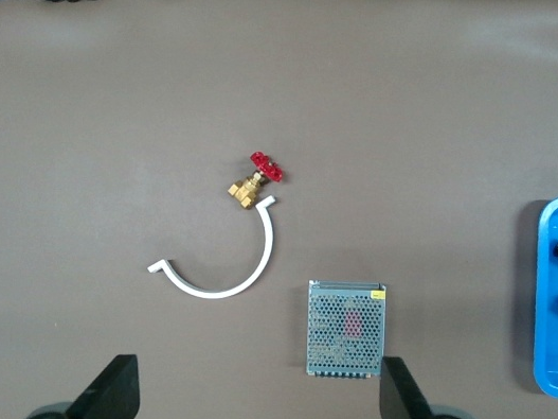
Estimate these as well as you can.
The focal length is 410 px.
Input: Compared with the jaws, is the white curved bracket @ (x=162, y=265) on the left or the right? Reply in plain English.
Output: In the photo, the white curved bracket @ (x=162, y=265) is found to the left of the gripper.
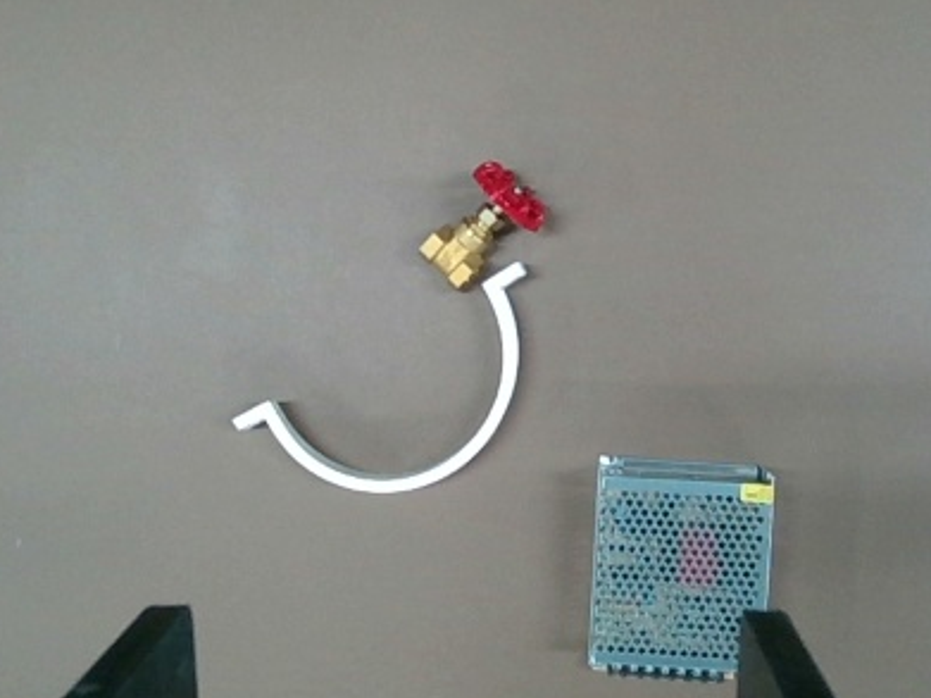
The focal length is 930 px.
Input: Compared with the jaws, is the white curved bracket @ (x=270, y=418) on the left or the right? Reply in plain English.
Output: In the photo, the white curved bracket @ (x=270, y=418) is found to the left of the gripper.
